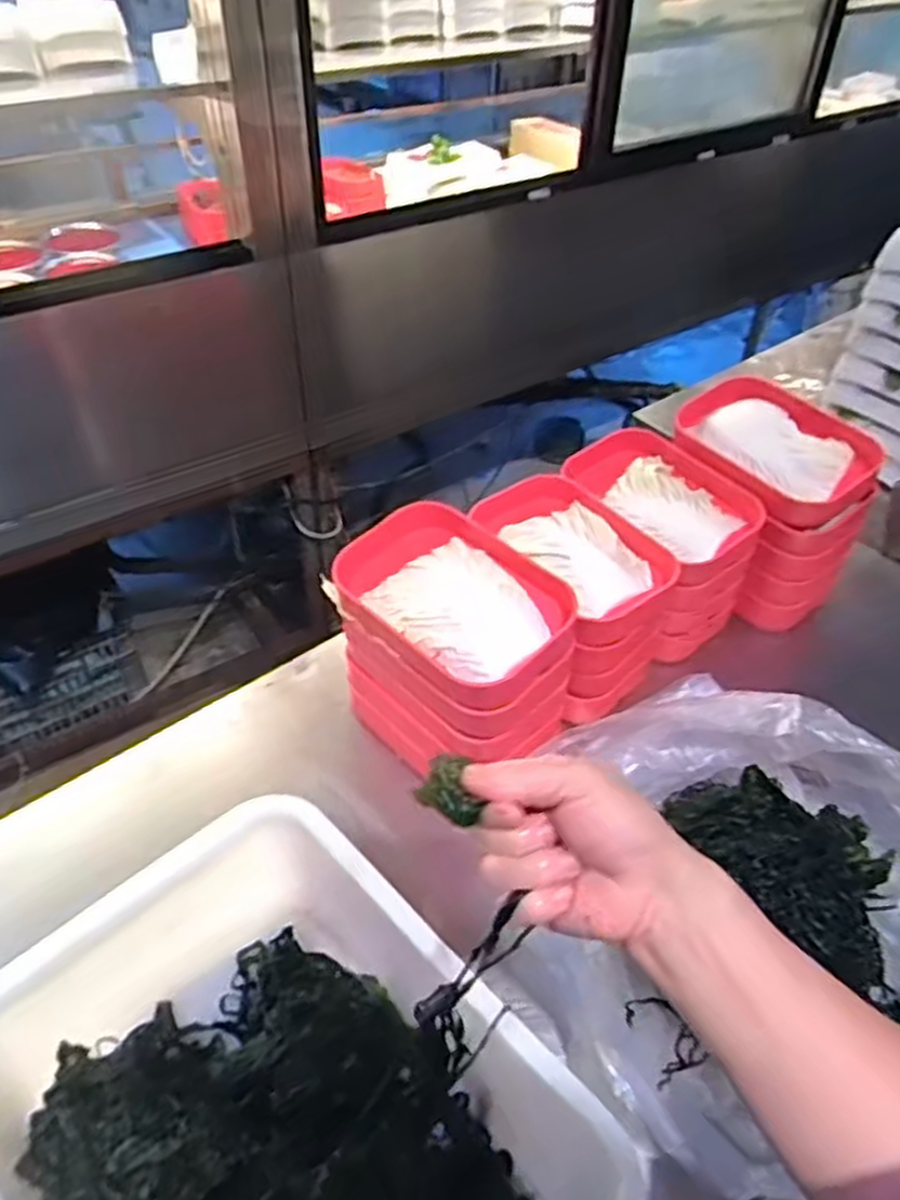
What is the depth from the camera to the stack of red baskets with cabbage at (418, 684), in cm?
67.9
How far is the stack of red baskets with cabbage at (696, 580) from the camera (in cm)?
80.9
